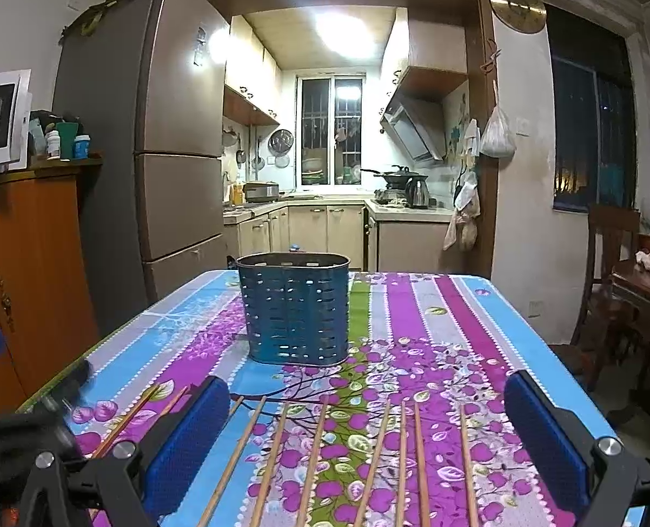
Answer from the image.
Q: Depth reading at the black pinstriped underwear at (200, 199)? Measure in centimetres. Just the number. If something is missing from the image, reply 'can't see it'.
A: can't see it
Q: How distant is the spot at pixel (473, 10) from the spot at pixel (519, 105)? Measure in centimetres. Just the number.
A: 62.9
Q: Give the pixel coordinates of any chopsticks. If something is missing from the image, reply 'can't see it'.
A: (305, 491)
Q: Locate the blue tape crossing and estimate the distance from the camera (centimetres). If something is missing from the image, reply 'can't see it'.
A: can't see it
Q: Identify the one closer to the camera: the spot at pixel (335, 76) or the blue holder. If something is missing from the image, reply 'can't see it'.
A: blue holder
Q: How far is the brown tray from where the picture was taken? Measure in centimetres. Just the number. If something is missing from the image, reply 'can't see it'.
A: can't see it
